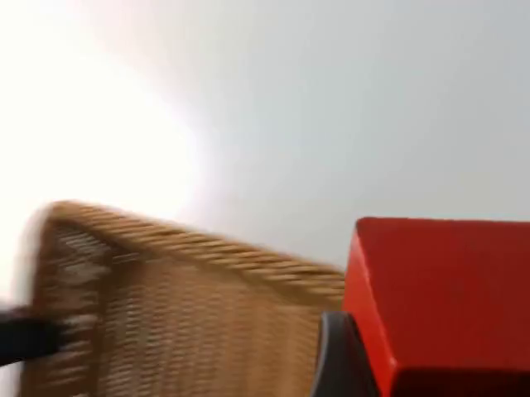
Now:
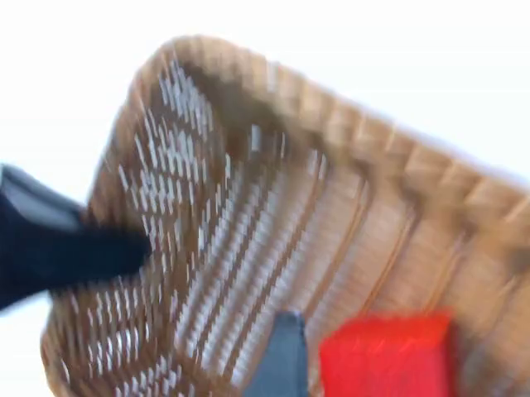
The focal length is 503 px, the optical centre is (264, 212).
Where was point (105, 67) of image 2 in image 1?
[44, 202]
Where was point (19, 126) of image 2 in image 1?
out of view
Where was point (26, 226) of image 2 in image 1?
out of view
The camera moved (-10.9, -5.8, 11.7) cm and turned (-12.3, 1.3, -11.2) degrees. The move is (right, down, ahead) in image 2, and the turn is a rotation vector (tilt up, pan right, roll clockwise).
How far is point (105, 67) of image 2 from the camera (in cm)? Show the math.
In image 1: (44, 202)
Lens distortion: small
Corrected for the turn = (44, 202) rotated by (12.3, -1.3, 11.2) degrees = (39, 45)
Disparity in x = 39 - 105 = -66 px
Pixels from centre = 39 - 264 = -225 px
Depth = (focal length · move right - pixels from centre · move ahead) / disparity = (503 · (-10.9) - (-225) · 11.7) / (-66) = (-5482.7 - (-2632.5)) / (-66) = -2850.2 / (-66) = 43.2 cm
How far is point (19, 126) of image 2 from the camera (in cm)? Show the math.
In image 1: out of view, so can't triangulate
Estimated depth ≈ 47.9 cm
